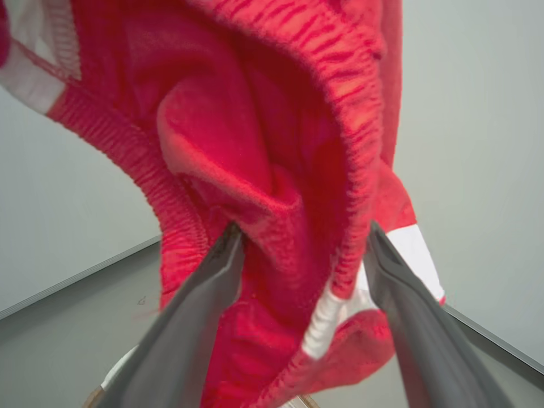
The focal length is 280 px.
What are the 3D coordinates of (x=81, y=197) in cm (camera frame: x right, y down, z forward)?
(-33.1, -1.1, 50.4)

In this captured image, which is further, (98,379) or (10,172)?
(98,379)

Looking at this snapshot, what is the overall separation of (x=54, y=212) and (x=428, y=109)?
66.0cm

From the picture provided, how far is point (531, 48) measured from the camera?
334 mm

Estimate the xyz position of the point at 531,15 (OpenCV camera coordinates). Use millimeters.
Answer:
(342, -251, 322)

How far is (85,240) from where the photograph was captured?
550 mm

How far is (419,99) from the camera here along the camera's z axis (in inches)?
18.15

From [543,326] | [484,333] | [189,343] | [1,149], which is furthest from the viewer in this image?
[484,333]

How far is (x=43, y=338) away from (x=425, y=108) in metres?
0.82

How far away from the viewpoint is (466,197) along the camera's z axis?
46.6cm

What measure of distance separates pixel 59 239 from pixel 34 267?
0.202 feet

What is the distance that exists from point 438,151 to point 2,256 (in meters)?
0.75

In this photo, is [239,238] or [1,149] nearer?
[239,238]

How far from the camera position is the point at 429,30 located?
409 millimetres

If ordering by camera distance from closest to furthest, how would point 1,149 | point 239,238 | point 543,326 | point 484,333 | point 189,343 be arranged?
point 189,343 → point 239,238 → point 1,149 → point 543,326 → point 484,333

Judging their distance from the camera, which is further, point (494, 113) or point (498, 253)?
point (498, 253)

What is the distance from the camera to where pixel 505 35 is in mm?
349

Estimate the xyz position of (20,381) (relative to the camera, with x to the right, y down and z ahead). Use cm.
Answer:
(-43.1, 30.4, 47.9)

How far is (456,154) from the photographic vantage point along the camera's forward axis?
452 mm

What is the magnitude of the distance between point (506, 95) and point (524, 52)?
58 mm

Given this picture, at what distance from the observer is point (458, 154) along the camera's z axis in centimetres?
45.0

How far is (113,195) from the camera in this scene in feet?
1.79

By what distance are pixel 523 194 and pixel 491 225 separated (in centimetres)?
7.5
